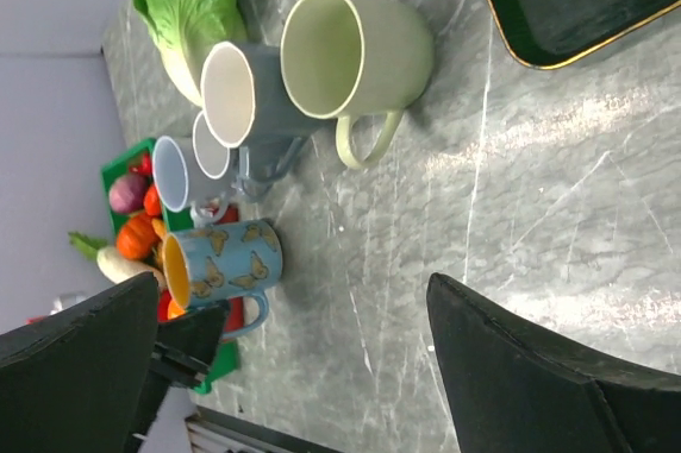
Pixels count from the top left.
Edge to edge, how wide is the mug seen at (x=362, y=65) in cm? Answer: 11.0 cm
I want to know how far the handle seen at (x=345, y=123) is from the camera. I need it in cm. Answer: 33.7 cm
